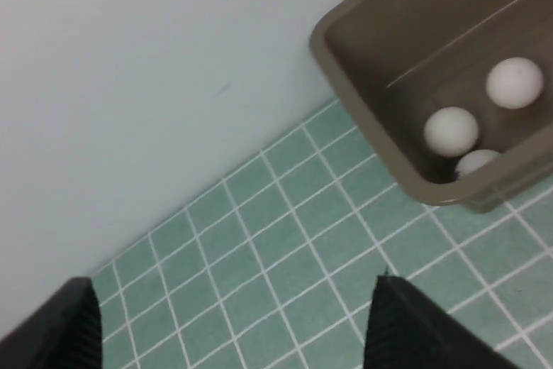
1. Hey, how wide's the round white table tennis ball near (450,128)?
Looks like 4.0cm.
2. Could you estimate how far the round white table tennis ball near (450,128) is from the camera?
I'd estimate 50.3cm.
